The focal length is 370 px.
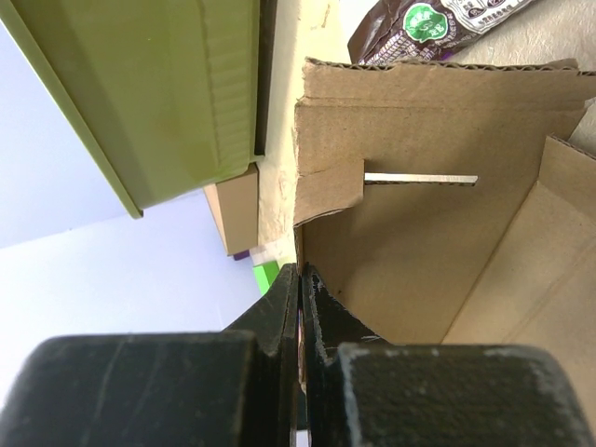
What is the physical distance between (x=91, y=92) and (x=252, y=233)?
1.427 feet

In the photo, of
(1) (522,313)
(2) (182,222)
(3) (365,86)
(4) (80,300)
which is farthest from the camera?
(2) (182,222)

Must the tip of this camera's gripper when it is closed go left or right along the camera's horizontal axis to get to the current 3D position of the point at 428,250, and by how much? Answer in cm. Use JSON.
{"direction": "right", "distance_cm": 4.8}

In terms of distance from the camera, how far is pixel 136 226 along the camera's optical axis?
925 millimetres

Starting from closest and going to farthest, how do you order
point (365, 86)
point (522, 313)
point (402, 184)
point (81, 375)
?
point (81, 375) → point (365, 86) → point (402, 184) → point (522, 313)

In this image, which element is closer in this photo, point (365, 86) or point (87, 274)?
point (365, 86)

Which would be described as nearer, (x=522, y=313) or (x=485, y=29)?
(x=485, y=29)

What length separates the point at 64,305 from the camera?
813mm

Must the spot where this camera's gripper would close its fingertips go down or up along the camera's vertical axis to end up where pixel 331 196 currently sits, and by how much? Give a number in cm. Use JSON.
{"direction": "up", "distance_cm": 2.7}

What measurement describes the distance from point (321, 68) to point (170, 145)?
0.289 metres

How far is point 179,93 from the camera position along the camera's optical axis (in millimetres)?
294

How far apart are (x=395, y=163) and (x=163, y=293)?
0.843 m

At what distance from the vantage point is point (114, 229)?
91.2 cm

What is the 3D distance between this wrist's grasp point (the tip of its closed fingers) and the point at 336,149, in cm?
6.3

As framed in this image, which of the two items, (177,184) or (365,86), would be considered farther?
(177,184)

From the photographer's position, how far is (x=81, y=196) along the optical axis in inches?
31.86

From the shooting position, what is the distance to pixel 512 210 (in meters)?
0.129

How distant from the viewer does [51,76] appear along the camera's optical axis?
8.85 inches

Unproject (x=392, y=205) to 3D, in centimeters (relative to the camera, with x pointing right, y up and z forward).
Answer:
(2.8, 0.8, 12.0)

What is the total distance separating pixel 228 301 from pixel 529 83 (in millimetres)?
827

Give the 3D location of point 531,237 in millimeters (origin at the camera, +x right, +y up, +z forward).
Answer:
(82, -3, 131)

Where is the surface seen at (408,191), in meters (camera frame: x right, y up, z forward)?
(0.033, 0.012, 0.116)

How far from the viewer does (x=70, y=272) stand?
0.848 metres

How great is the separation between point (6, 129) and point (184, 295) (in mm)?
462

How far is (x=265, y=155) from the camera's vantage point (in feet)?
1.463

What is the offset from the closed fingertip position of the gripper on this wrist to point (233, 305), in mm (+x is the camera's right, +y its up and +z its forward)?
(-166, -161, 704)

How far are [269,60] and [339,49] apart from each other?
0.136m
